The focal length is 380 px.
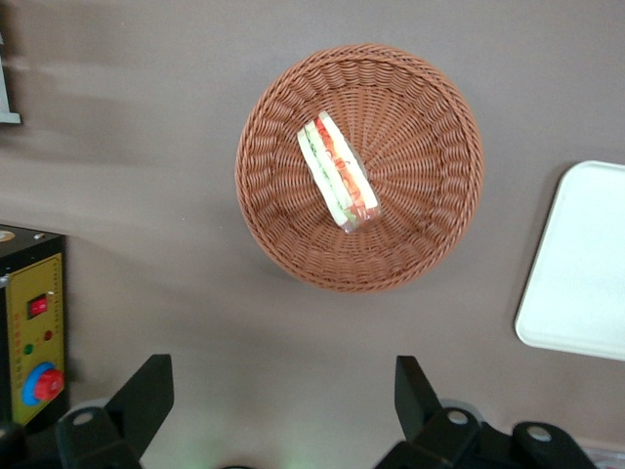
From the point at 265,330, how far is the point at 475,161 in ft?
1.22

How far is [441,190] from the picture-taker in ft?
1.60

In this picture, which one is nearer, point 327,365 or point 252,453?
point 327,365

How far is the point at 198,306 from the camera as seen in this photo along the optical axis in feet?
1.85

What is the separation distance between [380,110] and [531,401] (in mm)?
494

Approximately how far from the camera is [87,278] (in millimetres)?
562

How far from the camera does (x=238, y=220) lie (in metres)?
0.53

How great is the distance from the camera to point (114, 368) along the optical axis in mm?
601

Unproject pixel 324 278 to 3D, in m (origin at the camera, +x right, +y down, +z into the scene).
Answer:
(0.012, 0.051, 0.491)

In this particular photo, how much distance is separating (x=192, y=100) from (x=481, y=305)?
0.49 meters

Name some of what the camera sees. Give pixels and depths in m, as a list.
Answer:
- control box (34, 332): 0.508 m
- basket (420, 117): 0.468 m

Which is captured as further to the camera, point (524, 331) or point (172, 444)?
point (172, 444)

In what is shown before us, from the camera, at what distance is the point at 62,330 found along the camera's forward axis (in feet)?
1.85

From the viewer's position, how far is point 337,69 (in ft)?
1.42

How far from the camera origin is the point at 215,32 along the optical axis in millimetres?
467

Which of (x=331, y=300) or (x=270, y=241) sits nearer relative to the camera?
(x=270, y=241)

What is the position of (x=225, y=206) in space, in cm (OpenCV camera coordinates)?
(-12.4, -4.6, 52.4)

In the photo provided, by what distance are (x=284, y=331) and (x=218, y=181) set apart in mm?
240
